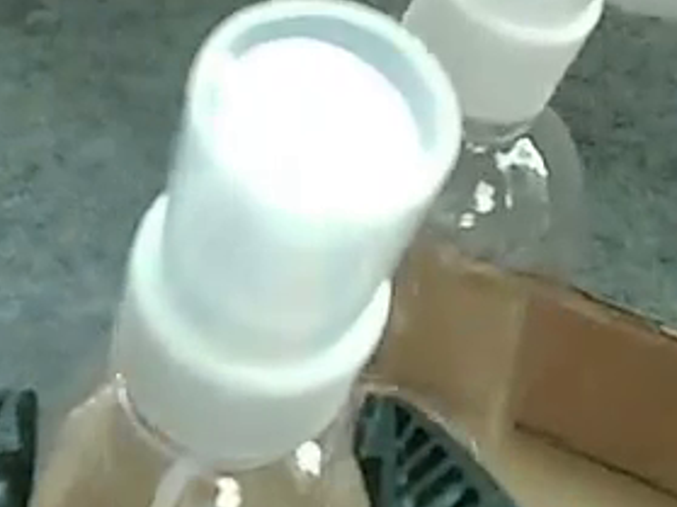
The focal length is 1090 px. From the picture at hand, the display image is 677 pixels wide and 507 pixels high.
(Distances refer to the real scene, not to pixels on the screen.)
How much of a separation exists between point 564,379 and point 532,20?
0.357 feet

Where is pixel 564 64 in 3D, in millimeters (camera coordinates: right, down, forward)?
(28, -24, 141)

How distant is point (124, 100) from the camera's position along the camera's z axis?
304mm

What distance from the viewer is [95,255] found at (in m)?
0.26

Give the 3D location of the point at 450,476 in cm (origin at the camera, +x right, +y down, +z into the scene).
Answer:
(1.1, 2.2, 10.8)

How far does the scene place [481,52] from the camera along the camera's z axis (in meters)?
0.14

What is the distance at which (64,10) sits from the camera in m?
0.33

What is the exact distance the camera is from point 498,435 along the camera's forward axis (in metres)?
0.23

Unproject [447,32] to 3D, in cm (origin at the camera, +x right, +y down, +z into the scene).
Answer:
(1.4, -2.8, 14.0)

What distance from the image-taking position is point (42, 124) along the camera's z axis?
0.29m

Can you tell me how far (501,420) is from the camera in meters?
0.23

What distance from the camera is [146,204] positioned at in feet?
0.91

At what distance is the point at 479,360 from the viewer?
7.69 inches

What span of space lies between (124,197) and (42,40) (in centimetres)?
7.3
